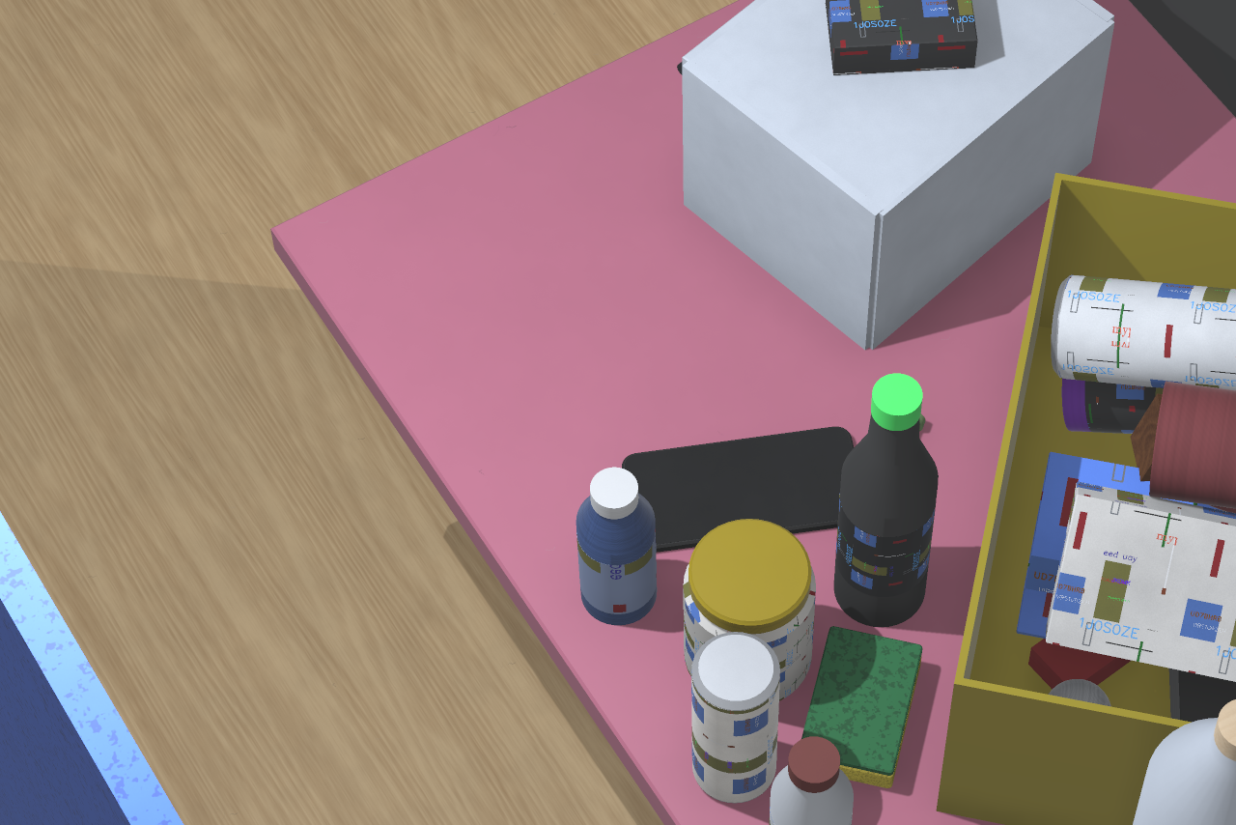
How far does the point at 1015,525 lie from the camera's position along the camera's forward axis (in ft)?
6.908

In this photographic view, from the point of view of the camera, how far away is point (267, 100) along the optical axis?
328.6cm

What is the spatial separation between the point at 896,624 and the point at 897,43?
381mm

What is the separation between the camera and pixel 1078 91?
216.8 centimetres

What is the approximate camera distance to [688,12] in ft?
10.950

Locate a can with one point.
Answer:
(735, 716)

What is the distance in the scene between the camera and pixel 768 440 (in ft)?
7.020

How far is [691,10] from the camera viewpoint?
3.339 metres

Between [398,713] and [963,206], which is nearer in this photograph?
[963,206]

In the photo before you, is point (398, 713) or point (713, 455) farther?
point (398, 713)

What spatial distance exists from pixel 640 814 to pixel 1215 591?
1.025 metres

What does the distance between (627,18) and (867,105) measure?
125.6 cm

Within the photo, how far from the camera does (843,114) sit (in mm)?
2102

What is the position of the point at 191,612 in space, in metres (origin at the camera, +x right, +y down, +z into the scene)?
(-0.396, 0.186, 2.961)

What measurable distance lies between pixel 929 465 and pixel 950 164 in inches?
9.33

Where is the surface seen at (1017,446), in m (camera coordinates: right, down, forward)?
(0.268, 0.023, 2.138)

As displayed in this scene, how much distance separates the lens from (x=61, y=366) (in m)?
3.113

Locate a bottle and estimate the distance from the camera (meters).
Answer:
[616,549], 1.996 meters
